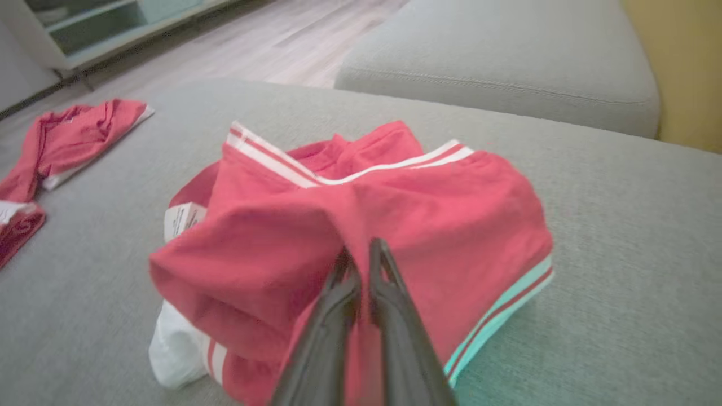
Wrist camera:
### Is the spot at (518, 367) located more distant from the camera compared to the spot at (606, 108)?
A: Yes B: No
B

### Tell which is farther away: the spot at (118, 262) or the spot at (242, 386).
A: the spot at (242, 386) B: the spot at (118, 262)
B

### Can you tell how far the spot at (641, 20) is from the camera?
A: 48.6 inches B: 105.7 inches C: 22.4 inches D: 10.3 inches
C

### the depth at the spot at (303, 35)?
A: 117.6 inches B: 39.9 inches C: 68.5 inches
C

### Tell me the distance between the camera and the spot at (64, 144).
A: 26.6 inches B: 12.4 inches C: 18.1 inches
B

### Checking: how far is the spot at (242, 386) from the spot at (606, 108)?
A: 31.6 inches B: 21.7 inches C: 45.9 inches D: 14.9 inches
B

